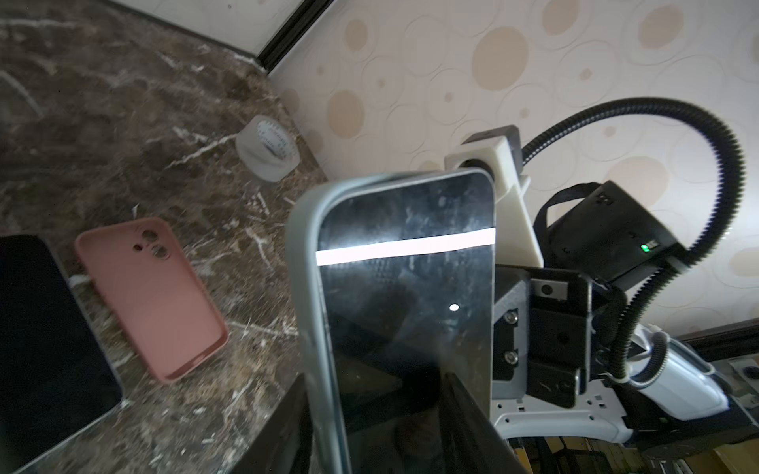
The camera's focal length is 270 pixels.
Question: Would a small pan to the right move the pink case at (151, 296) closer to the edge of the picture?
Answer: Yes.

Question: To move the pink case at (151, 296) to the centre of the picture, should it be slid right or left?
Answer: Right.

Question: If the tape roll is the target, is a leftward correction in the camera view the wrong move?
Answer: No.

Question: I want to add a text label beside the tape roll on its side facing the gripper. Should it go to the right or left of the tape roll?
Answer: Right.

